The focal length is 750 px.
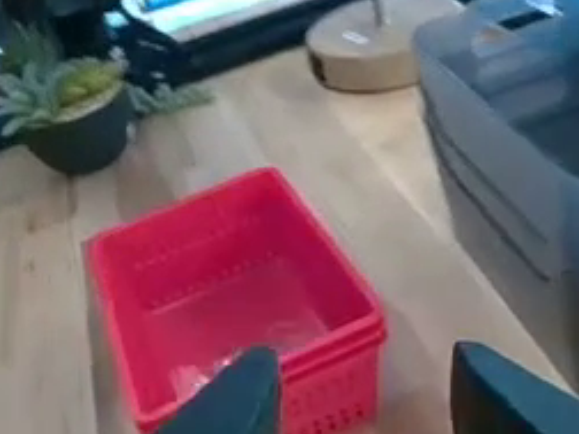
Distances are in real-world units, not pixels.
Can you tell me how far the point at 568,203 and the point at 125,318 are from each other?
0.732 feet

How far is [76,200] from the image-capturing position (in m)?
0.605

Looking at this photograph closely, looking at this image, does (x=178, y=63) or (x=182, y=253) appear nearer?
(x=182, y=253)

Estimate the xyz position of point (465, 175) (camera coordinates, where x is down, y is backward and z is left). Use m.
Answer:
(-0.021, -0.387, -0.091)

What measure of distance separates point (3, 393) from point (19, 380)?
0.012 metres

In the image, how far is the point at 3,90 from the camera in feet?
1.975

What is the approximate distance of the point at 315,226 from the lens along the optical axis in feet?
1.212

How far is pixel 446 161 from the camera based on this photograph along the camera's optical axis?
412 mm

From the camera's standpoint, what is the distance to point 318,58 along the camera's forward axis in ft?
2.162

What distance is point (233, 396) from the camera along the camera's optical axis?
0.084 metres

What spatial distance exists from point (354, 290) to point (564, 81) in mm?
219

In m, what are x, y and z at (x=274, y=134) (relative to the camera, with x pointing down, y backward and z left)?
(-0.067, -0.618, 0.012)

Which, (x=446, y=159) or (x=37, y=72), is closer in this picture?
(x=446, y=159)

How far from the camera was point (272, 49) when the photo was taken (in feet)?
2.493

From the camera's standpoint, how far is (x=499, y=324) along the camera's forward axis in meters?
0.389

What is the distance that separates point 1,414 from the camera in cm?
42.1

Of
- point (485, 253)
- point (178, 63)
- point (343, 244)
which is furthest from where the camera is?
point (178, 63)

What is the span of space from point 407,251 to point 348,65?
23.5 cm

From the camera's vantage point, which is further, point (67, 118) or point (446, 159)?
point (67, 118)

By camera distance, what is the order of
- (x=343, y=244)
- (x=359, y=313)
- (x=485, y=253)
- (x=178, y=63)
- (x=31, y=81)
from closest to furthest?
1. (x=359, y=313)
2. (x=485, y=253)
3. (x=343, y=244)
4. (x=31, y=81)
5. (x=178, y=63)

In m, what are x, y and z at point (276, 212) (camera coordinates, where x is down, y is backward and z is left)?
(-0.002, -0.445, 0.007)

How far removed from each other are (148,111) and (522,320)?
1.450 feet

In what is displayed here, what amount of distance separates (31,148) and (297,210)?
31.8cm
